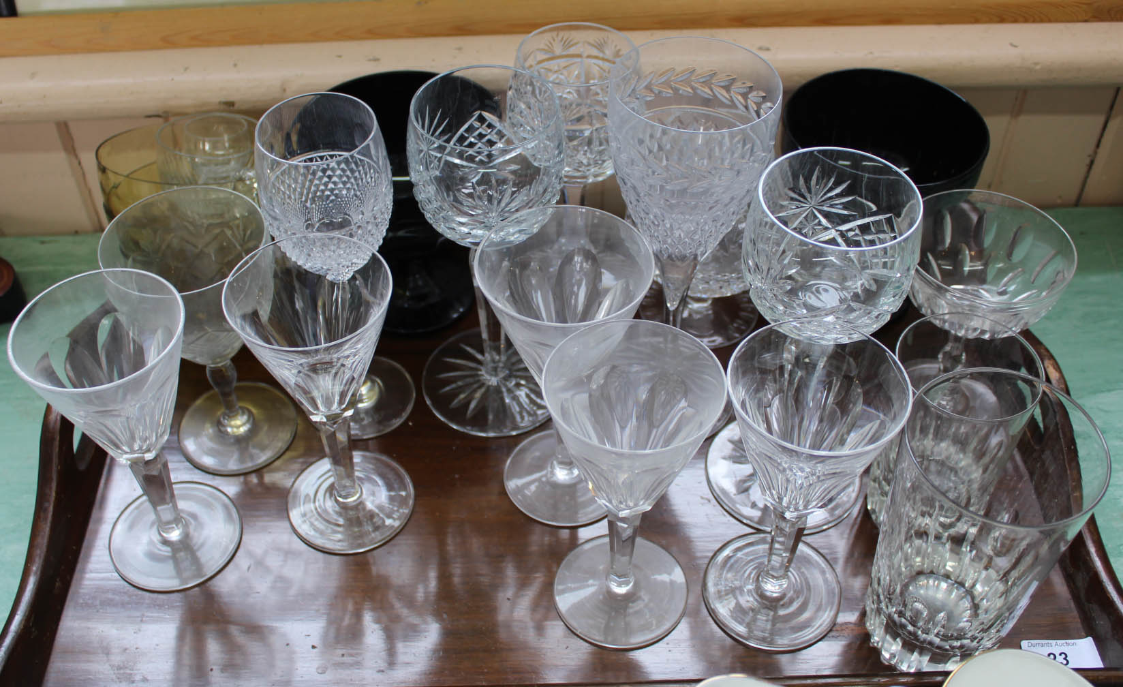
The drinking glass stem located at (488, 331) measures 1.1 centimetres across.
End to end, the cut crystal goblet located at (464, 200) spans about 16.8 centimetres.
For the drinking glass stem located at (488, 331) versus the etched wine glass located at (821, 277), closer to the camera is the etched wine glass.
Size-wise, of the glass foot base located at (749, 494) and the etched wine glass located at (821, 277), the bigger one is the etched wine glass.
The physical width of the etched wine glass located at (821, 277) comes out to 6.9 centimetres.
